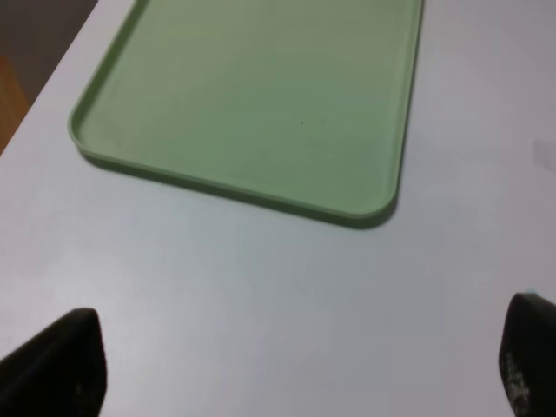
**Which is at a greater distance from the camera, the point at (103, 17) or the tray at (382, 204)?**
the point at (103, 17)

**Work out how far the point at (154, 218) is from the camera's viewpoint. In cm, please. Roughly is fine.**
roughly 39 centimetres

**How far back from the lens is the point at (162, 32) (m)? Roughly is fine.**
roughly 0.49 metres

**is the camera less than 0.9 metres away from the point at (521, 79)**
yep

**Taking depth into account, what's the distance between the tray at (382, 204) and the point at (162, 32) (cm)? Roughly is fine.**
roughly 26 centimetres

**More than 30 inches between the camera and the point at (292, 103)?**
nope

